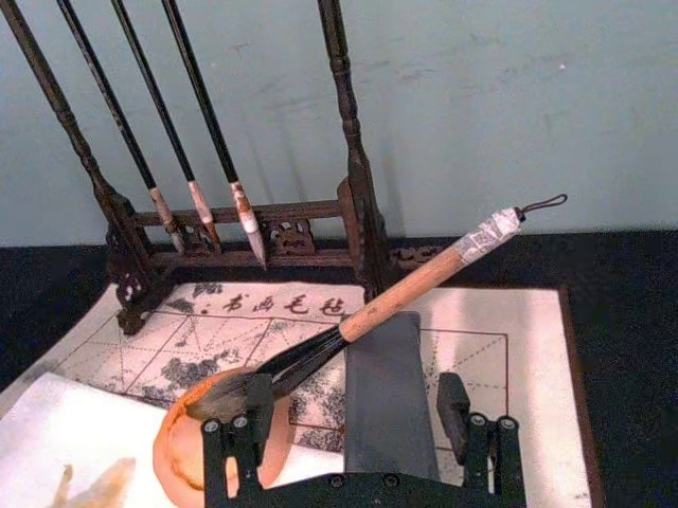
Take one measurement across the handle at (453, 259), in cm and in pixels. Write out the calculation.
Actual span ≈ 11.6 cm
Endpoints: (344, 338), (517, 215)
Apparent span = sqrt((517 - 344)^2 + (338 - 215)^2) = 212 px
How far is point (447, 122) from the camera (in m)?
0.384
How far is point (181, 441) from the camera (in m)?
0.261
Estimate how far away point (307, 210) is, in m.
0.330
